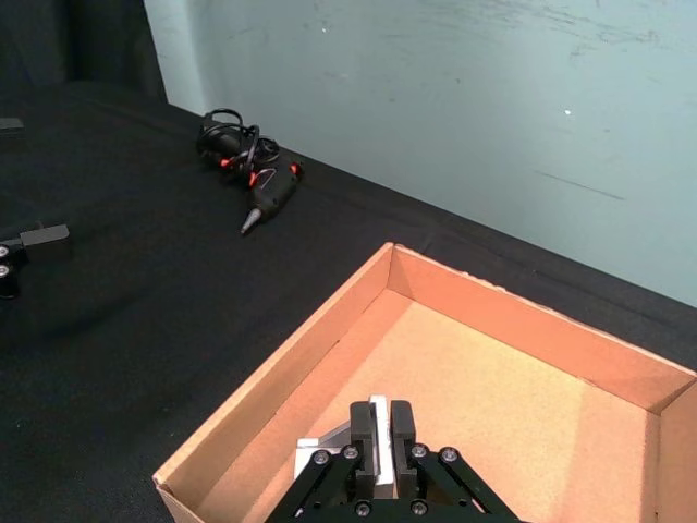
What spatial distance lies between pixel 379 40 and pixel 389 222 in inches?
16.13

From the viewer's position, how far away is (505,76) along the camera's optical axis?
582 mm

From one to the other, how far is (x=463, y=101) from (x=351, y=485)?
61.6 cm

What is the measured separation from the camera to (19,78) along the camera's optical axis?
595 millimetres

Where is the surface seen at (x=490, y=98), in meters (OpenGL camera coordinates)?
(0.204, 0.234, -0.609)

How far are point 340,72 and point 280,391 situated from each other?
63.8 centimetres

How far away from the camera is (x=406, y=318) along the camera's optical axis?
0.982ft

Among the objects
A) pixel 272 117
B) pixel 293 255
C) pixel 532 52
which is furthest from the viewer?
pixel 272 117

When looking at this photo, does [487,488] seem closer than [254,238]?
Yes

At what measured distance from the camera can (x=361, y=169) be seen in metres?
0.816

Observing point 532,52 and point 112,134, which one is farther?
point 532,52

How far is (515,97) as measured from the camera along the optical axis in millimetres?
589

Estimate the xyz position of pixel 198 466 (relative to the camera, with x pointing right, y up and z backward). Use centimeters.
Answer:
(-6.5, -8.9, -18.6)

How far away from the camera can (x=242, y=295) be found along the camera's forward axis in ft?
1.008

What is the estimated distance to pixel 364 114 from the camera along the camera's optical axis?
2.450ft

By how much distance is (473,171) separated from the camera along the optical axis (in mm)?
682

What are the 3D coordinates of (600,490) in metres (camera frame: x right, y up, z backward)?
(0.129, -0.116, -0.216)

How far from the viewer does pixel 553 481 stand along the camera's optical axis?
218 mm

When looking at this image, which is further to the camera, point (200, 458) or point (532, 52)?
point (532, 52)

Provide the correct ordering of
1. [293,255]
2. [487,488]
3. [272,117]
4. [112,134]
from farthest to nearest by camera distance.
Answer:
[272,117] → [112,134] → [293,255] → [487,488]

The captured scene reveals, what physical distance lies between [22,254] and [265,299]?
0.149m

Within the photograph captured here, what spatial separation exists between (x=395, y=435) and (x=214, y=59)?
942 mm

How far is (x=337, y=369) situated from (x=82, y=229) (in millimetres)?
249
